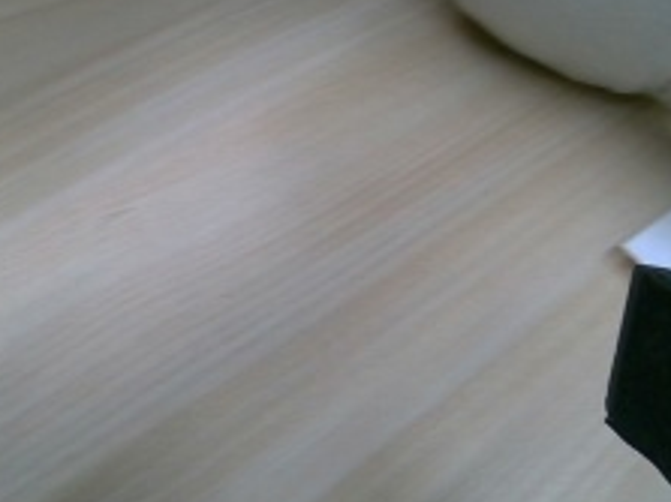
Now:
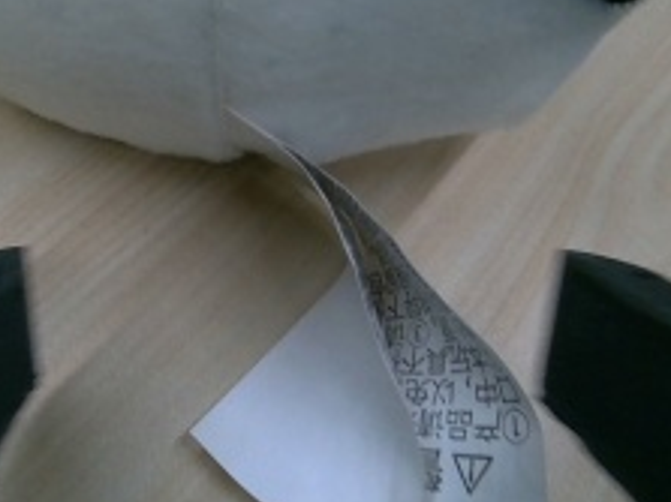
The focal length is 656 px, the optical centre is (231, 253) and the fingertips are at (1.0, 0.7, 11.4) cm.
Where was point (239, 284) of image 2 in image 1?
[633, 173]
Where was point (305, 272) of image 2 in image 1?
out of view
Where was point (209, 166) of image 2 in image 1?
[608, 96]
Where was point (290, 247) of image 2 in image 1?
[667, 158]
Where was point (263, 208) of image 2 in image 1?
[644, 132]
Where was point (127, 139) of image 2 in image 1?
[568, 63]
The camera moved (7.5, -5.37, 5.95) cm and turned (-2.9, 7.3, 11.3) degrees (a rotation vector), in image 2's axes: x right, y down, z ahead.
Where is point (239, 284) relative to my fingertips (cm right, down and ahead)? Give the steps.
In image 1: (633, 173)
Lens distortion: small
Without the rotation = (633, 173) rotated by (2.9, -7.3, -11.3) degrees = (505, 80)
Parallax in x = 505 - 239 = 266 px
Pixels from centre = 505 - 231 = 274 px
Depth = (focal length × move right - pixels from centre × move ahead) / parallax = (656 × 7.5 - 274 × 5.95) / 266 = (4920 - 1630.3) / 266 = 3289.7 / 266 = 12.4 cm
Right of the camera = (x - centre x) × depth / focal length = (239 - 231) × 12.4 / 656 = 0.2 cm
Down from the camera = (y - centre y) × depth / focal length = (284 - 253) × 12.4 / 656 = 0.6 cm
Offset = (right, down, depth) - fingertips = (0.2, 0.6, 12.4) - (1.0, 0.7, 11.4) = (-0.8, -0.1, 1.0) cm
Between the fingers? maybe
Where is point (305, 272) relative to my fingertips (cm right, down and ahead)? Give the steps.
In image 1: out of view, so can't triangulate
Depth by eye ≈ 12.4 cm
Right of the camera = (x - centre x) × depth / focal length = (305 - 231) × 12.4 / 656 = 1.4 cm
Down from the camera = (y - centre y) × depth / focal length = (272 - 253) × 12.4 / 656 = 0.4 cm
Offset = (right, down, depth) - fingertips = (1.4, 0.4, 12.4) - (1.0, 0.7, 11.4) = (0.4, -0.3, 1.0) cm
Between the fingers? maybe
